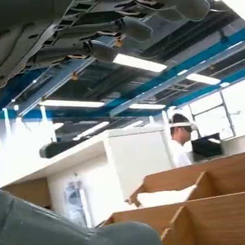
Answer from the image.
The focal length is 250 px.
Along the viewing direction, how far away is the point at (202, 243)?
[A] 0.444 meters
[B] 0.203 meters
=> [B]
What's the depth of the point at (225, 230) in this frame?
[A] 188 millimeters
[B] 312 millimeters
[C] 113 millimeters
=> [A]
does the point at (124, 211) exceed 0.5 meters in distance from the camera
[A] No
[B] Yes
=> [A]
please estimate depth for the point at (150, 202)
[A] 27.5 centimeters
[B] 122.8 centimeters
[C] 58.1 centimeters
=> [A]
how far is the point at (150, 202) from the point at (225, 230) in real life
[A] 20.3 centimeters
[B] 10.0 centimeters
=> [B]
